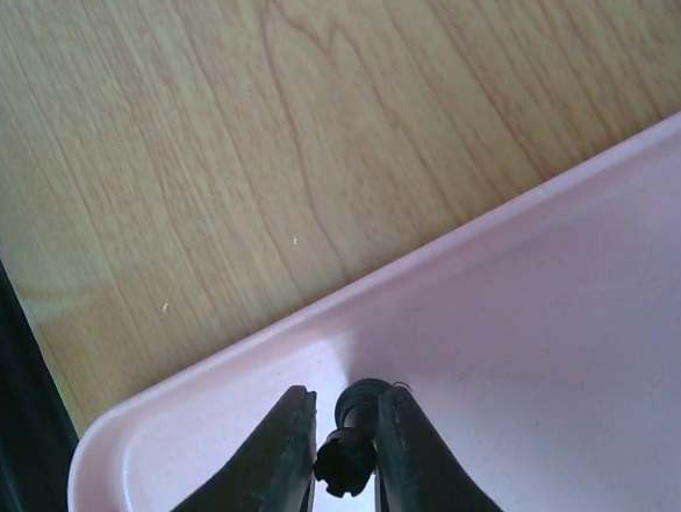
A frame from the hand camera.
Question: In terms of distance to the camera, which is greater: point [680, 163] or point [253, 293]? Answer in a sentence.
Answer: Measured from the camera, the farther of point [680, 163] and point [253, 293] is point [253, 293].

Question: In terms of distance to the camera, which is greater: point [309, 332] or point [37, 98]? Answer in a sentence.
Answer: Measured from the camera, the farther of point [309, 332] and point [37, 98] is point [37, 98].

Question: At what distance from the camera does point [444, 354] appear? Answer in a sentence.
Answer: The estimated depth of point [444, 354] from the camera is 104 mm.

Question: Give me the range from the camera to point [321, 172]. Answer in a sentence.
Answer: Looking through the camera, point [321, 172] is about 112 mm away.

Question: Need depth of point [309, 19] from the camera. Answer in a sentence.
Answer: The range from the camera to point [309, 19] is 110 mm.

Question: What's the length of the vector from point [680, 163] to point [309, 332]? Answer in a sentence.
Answer: Measured point to point, point [680, 163] and point [309, 332] are 85 mm apart.

Question: I need the actual distance from point [309, 19] to point [444, 354], not the on-screen one. Answer in a sentence.
Answer: The distance of point [309, 19] from point [444, 354] is about 86 mm.

